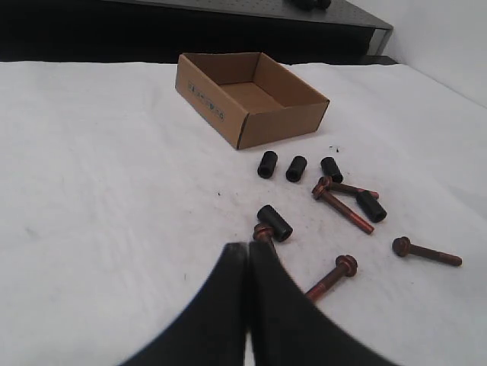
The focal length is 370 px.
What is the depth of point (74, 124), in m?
0.403
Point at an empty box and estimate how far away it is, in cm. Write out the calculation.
Location: (209, 103)
Opposite edges: (182, 54), (298, 135)
Apparent size = √((298 − 182)² + (135 − 54)²) = 141 px
Actual size ≈ 18.8 cm
Depth = focal length × actual size ÷ apparent size = 370 × 18.8 ÷ 141 = 49.3 cm
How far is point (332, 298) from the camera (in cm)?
30.7
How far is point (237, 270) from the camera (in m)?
0.097
